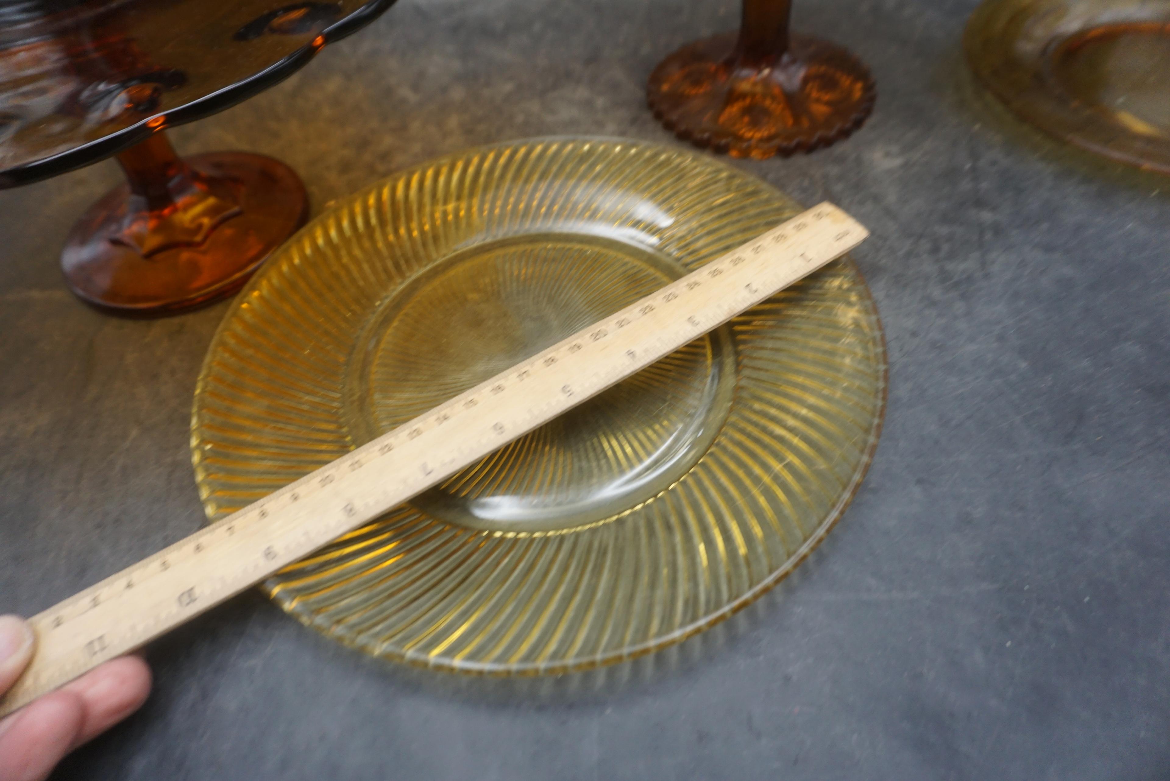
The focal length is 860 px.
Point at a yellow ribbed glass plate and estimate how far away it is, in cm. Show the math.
Position in the image: (584, 476)
Opposite edges: (196, 406), (884, 406)
Size in pixels = 884 − 196 = 688 px
Actual size ≈ 23.5 cm
Depth = focal length × actual size ÷ size in pixels = 860 × 23.5 ÷ 688 = 29.4 cm
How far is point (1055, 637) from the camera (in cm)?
26.1
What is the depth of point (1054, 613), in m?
0.266
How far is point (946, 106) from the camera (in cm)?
42.4
